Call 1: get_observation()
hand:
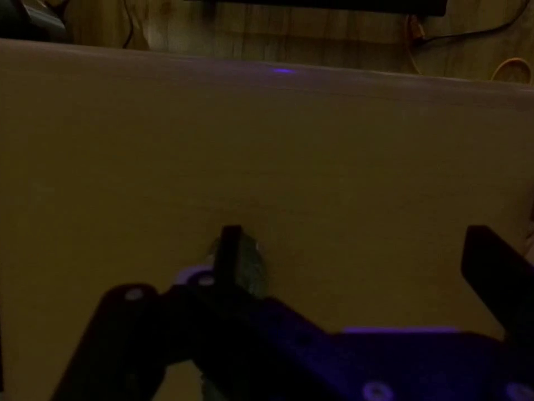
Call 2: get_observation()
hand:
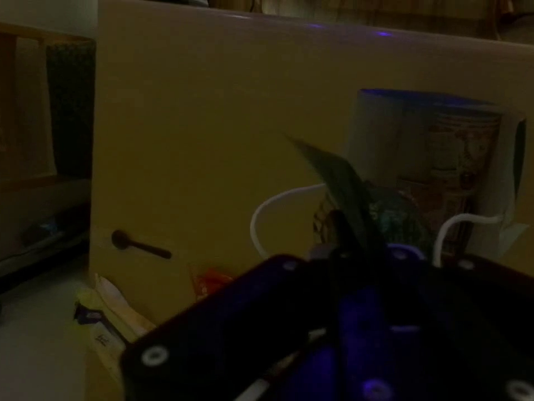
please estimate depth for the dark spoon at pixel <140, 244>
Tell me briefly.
Somewhere near 76.9 cm.
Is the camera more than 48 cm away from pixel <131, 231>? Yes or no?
Yes.
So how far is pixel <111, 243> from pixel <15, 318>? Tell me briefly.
About 68.2 cm, straight-line.
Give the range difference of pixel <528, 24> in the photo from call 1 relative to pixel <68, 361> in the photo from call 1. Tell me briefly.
Estimated 66.7 cm.
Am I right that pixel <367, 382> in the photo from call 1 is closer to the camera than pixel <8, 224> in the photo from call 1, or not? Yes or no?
Yes.
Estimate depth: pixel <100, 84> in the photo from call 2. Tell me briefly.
73.8 cm from the camera.
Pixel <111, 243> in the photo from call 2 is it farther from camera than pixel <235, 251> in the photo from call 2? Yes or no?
Yes.
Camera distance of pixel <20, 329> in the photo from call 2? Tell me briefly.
Its depth is about 119.9 cm.
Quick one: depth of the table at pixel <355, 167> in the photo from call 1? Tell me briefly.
Its depth is about 40.2 cm.
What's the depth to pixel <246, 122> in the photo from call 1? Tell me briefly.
About 39.4 cm from the camera.
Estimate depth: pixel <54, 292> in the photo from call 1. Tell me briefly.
About 43.0 cm from the camera.
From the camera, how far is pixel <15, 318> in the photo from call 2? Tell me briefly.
I'd say 123.9 cm.
